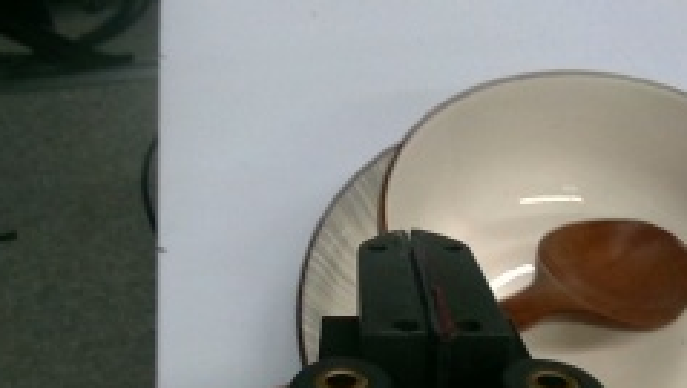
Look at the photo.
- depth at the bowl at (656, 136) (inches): 7.7
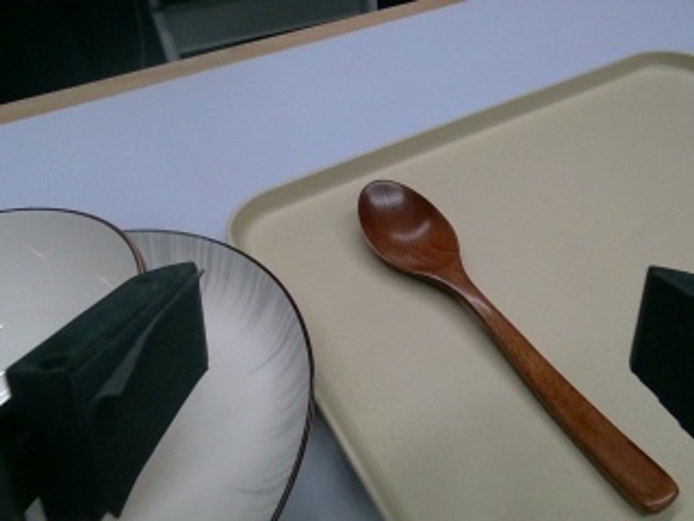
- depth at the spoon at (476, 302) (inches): 8.9
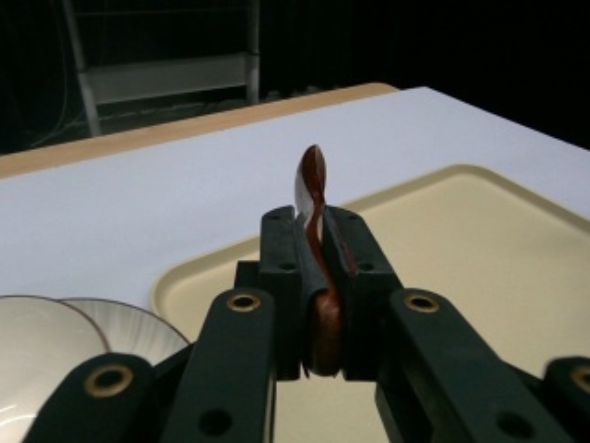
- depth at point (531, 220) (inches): 18.3
